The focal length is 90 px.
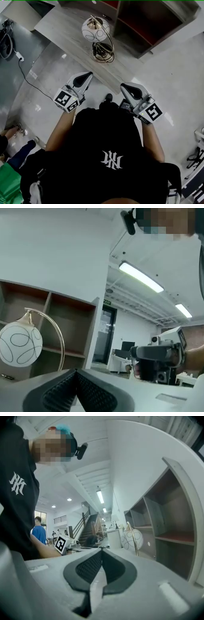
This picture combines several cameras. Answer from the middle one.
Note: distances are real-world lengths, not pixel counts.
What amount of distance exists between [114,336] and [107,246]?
328.1 centimetres

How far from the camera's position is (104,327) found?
370.7 centimetres

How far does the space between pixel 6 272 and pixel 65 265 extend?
455 mm

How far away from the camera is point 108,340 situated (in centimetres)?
361.8

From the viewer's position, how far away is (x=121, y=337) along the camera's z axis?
3.78 metres

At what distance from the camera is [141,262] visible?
196.0cm

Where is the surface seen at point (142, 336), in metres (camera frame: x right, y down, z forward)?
(2.001, 1.221, 4.304)

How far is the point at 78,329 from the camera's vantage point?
0.54 meters

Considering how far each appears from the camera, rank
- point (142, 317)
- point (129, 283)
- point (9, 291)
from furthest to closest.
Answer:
1. point (142, 317)
2. point (129, 283)
3. point (9, 291)

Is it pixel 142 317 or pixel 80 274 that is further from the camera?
pixel 142 317

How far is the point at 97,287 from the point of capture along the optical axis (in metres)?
0.71

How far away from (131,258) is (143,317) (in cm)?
321.4

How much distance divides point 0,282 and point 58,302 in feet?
1.17

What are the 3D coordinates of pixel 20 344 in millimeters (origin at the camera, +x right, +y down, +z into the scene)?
(-179, 74, 141)

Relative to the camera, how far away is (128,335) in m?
3.96

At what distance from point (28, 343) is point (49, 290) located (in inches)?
12.40

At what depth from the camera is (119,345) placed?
3.66 metres

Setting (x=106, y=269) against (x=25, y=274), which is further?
(x=106, y=269)

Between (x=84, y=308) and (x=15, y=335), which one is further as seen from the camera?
(x=84, y=308)

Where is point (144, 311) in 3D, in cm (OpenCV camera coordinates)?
(190.1, 3.2, 413.1)

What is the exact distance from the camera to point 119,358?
2.82 meters

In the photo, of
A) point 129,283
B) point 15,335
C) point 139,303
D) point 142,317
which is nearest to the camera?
point 15,335

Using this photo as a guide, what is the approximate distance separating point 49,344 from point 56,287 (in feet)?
1.25
